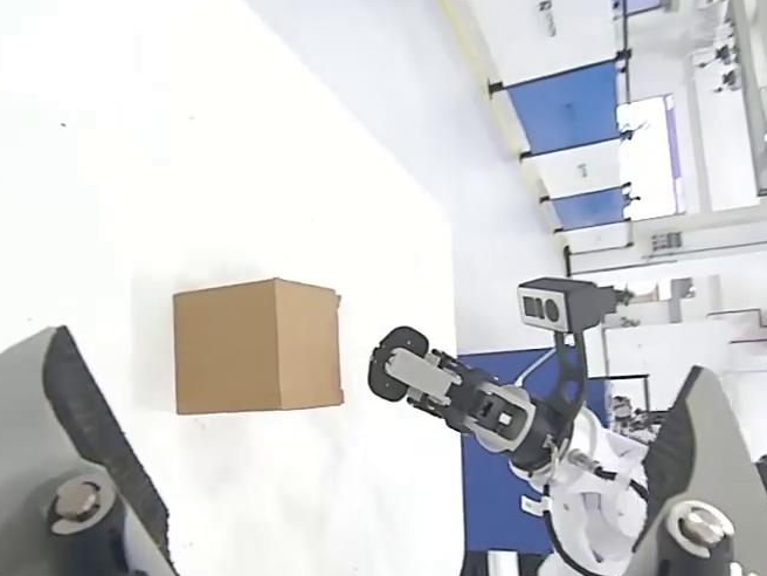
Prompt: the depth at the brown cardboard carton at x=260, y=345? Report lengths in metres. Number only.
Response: 0.339

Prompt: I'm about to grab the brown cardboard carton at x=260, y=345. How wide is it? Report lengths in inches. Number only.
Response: 4.2

